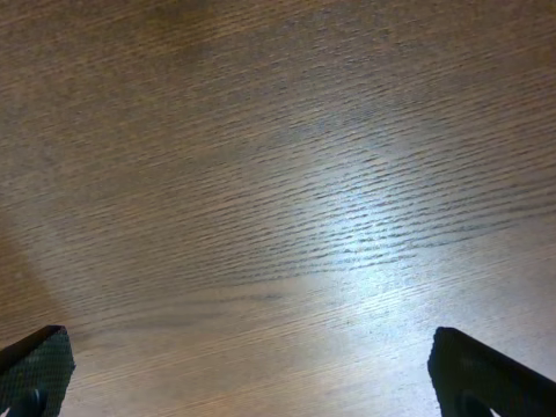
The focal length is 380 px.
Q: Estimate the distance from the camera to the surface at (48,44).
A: 125 millimeters.
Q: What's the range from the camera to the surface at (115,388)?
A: 220 millimeters.
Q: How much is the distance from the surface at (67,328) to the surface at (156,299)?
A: 51 millimeters.
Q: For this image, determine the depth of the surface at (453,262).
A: 220 millimeters.
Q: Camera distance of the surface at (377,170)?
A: 180 millimeters.
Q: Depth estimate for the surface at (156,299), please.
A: 192 millimeters.
